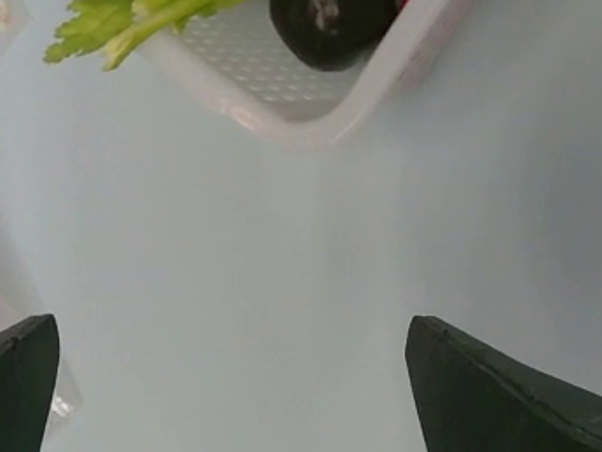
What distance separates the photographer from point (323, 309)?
0.393 m

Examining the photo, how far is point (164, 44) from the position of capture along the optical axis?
1.079ft

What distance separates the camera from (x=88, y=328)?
19.59 inches

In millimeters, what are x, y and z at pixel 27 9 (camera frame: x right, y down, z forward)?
(-234, -185, 558)

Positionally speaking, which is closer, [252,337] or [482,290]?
[482,290]

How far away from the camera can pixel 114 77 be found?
49.7 centimetres

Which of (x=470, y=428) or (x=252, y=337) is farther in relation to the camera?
(x=252, y=337)

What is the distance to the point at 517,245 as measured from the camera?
33.9cm

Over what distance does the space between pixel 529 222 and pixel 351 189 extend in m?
0.097

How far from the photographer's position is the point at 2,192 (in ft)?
1.847

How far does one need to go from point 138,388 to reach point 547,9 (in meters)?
0.343

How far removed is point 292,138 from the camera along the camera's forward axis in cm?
28.9

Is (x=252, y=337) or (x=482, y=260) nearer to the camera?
(x=482, y=260)

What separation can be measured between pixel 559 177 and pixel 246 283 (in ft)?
0.620

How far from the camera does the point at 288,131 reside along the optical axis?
0.948 feet

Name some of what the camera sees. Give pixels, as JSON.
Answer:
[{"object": "basket", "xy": [445, 20]}]

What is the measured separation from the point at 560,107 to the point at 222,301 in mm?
225

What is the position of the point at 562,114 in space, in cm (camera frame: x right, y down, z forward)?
(12.2, -5.2, 33.1)
